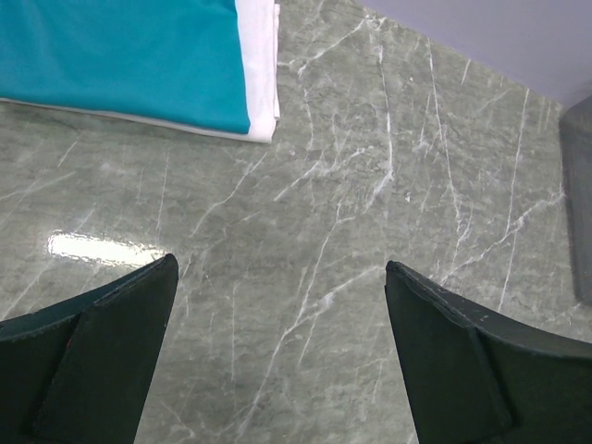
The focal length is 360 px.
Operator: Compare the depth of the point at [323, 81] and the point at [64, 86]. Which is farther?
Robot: The point at [323, 81]
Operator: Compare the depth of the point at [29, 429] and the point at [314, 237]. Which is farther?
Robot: The point at [314, 237]
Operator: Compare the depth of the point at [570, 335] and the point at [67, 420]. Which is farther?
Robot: The point at [570, 335]
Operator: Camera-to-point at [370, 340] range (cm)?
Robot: 43.4 cm
